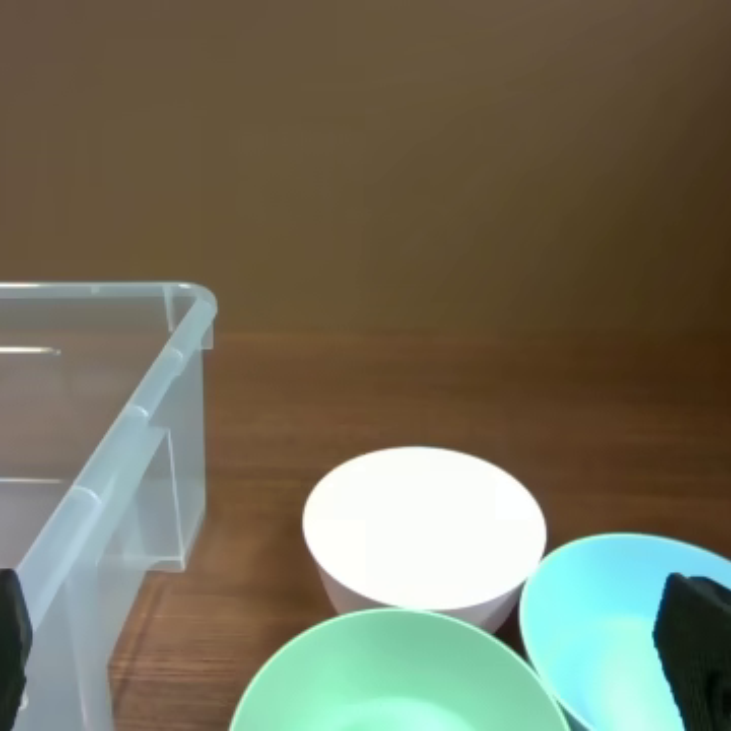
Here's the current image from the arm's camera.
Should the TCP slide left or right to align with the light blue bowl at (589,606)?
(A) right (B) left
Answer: A
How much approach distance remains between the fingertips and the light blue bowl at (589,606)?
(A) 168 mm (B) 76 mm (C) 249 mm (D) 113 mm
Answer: A
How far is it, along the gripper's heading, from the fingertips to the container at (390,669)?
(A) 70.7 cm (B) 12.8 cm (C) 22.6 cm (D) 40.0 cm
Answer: B
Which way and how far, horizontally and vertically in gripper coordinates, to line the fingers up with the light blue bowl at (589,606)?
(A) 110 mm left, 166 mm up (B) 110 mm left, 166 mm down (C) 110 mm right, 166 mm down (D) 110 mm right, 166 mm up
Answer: C
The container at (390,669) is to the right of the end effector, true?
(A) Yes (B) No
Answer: A
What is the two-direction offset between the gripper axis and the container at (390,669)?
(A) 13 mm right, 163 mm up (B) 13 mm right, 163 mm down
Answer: B
